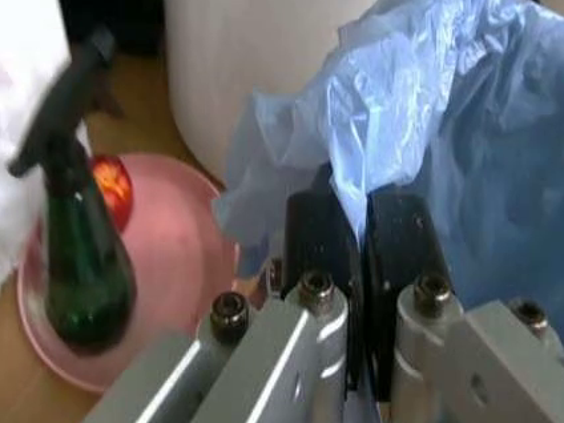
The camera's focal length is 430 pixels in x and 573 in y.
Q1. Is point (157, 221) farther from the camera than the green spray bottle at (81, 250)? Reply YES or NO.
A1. YES.

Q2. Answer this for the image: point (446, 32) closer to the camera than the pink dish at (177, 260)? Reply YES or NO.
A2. YES.

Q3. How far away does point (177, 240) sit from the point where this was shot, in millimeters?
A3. 498mm.

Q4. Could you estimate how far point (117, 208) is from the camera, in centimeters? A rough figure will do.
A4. 44cm.

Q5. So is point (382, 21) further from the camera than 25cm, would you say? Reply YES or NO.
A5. NO.

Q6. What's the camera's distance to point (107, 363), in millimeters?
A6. 421mm.

